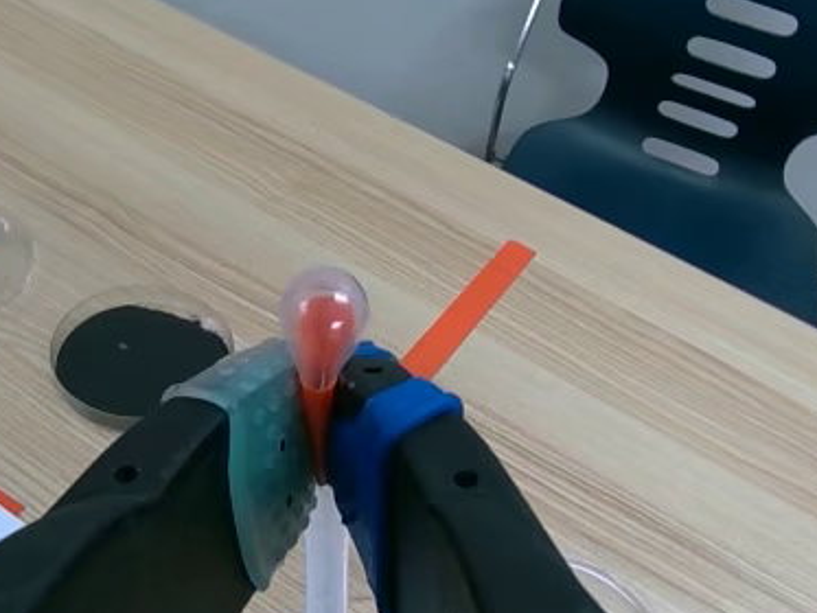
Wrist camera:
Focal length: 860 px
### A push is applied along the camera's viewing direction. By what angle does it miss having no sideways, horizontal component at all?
45°

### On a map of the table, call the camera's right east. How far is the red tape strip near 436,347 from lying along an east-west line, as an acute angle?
58°

